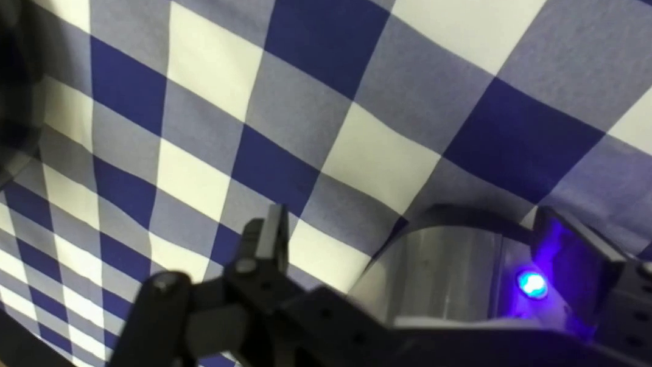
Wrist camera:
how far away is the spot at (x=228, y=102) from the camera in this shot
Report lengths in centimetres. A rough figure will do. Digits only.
21
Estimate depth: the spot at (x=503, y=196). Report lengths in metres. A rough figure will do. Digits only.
0.19
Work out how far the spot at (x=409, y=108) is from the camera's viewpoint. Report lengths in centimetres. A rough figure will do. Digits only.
18
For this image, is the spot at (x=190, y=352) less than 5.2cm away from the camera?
Nope
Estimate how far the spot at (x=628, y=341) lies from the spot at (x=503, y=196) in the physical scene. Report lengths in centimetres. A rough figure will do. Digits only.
11
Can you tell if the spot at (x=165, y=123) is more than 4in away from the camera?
Yep
